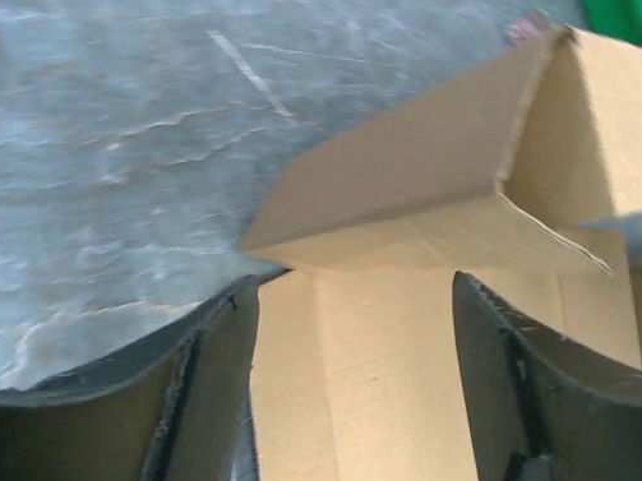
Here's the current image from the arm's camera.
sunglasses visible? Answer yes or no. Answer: no
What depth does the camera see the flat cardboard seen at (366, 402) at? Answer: approximately 0.312 m
